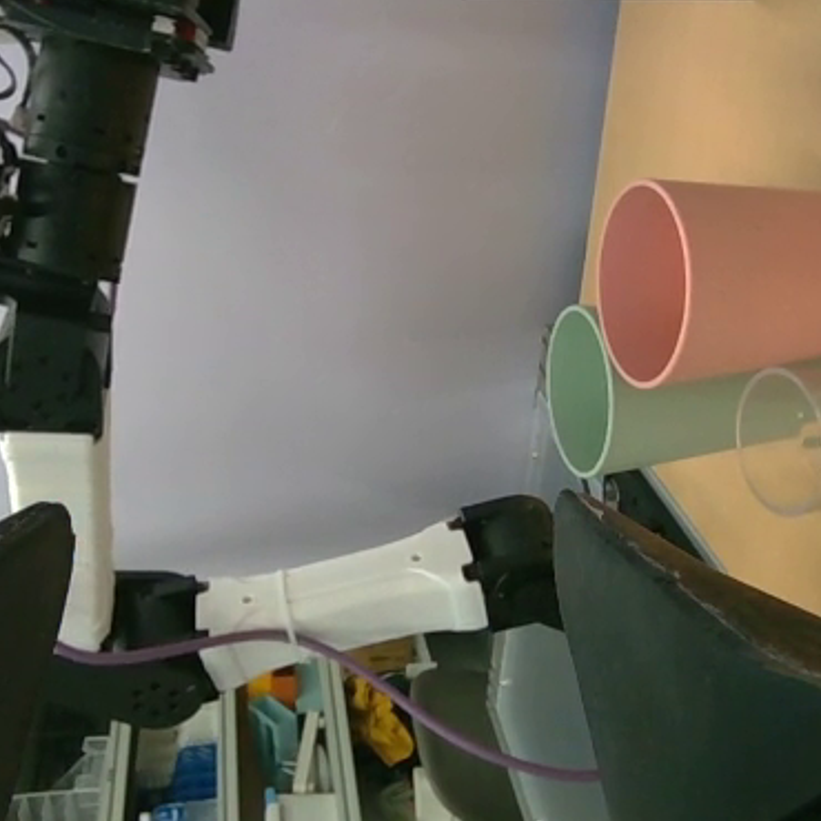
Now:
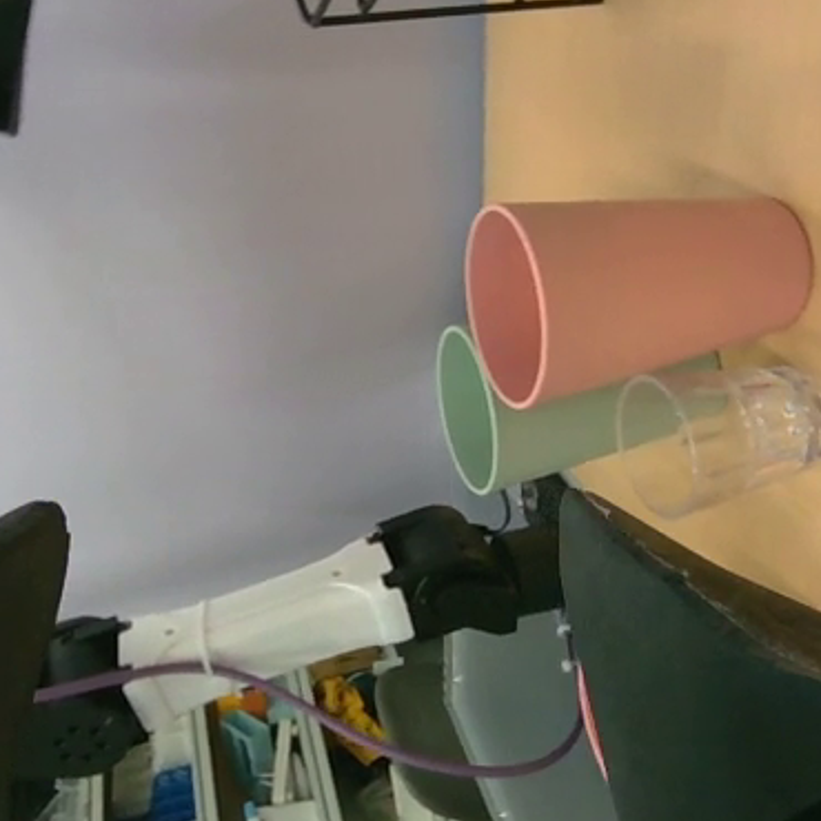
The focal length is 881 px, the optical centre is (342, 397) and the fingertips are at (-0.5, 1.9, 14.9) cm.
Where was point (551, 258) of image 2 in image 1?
[700, 236]
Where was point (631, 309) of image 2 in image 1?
[777, 295]
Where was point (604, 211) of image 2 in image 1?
[757, 197]
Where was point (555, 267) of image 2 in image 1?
[703, 246]
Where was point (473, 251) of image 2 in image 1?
[610, 228]
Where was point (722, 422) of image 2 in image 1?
out of view
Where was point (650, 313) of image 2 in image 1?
[796, 302]
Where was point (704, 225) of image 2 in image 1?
out of view
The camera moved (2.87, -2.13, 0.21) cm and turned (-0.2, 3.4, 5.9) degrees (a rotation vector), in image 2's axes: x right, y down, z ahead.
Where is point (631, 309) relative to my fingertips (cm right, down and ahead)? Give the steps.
In image 1: (777, 295)
Lens distortion: small
With the camera's turn undone = (777, 295) rotated by (0.2, -3.4, -5.9) degrees = (702, 254)
Disparity in x = 702 - 631 = 71 px
Pixels from centre = 702 - 342 = 360 px
Depth = (focal length * move right - pixels from centre * move ahead) / disparity = (881 * 2.87 - 360 * 0.21) / 71 = (2528.47 - 75.6) / 71 = 2452.87 / 71 = 34.5 cm
Right of the camera = (x - centre x) * depth / focal length = (631 - 342) * 34.5 / 881 = 11.3 cm
Down from the camera = (y - centre y) * depth / focal length = (309 - 397) * 34.5 / 881 = -3.4 cm
Offset = (right, down, depth) - fingertips = (11.3, -3.4, 34.5) - (-0.5, 1.9, 14.9) = (11.8, -5.3, 19.6) cm
Between the fingers? no
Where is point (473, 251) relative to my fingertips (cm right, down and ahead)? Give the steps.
In image 1: (610, 228)
Lens distortion: small
With the camera's turn undone = (610, 228) rotated by (0.2, -3.4, -5.9) degrees = (536, 204)
Disparity in x = 536 - 473 = 63 px
Pixels from centre = 536 - 342 = 194 px
Depth = (focal length * move right - pixels from centre * move ahead) / disparity = (881 * 2.87 - 194 * 0.21) / 63 = (2528.47 - 40.74) / 63 = 2487.73 / 63 = 39.5 cm
Right of the camera = (x - centre x) * depth / focal length = (473 - 342) * 39.5 / 881 = 5.9 cm
Down from the camera = (y - centre y) * depth / focal length = (251 - 397) * 39.5 / 881 = -6.5 cm
Offset = (right, down, depth) - fingertips = (5.9, -6.5, 39.5) - (-0.5, 1.9, 14.9) = (6.4, -8.4, 24.6) cm
Between the fingers? no
